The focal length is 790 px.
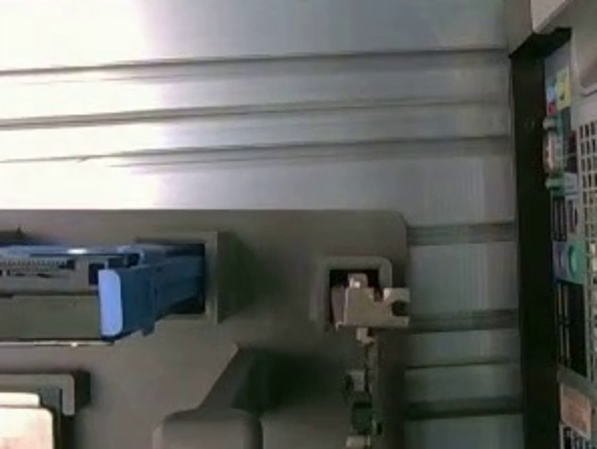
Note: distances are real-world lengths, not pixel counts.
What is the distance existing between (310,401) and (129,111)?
0.154m

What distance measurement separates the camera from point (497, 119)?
35.7cm

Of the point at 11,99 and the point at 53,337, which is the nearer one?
the point at 53,337

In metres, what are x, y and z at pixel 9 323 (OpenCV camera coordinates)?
(-0.074, 0.025, 0.207)

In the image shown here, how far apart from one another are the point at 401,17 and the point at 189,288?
0.520ft

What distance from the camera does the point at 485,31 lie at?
35.7cm

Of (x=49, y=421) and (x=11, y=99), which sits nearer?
(x=49, y=421)

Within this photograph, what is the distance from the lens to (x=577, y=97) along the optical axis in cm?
29.7

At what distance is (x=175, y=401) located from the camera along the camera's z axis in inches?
14.04

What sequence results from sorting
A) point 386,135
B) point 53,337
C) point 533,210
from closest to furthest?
point 53,337 → point 533,210 → point 386,135

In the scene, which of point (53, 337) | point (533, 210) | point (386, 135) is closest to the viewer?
point (53, 337)

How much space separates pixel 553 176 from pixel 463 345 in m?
0.088

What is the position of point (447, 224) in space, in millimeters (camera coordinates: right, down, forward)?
(68, 0, 358)

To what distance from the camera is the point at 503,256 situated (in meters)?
0.357

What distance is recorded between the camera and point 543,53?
1.081 feet

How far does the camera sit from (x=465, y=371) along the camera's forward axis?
35.7 centimetres

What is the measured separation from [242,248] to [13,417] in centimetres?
12.1

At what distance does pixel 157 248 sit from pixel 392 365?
0.144m

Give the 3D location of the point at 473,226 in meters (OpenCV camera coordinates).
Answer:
(0.080, 0.001, 0.357)

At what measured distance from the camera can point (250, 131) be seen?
14.28 inches

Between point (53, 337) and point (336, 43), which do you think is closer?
point (53, 337)

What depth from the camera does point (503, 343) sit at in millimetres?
357
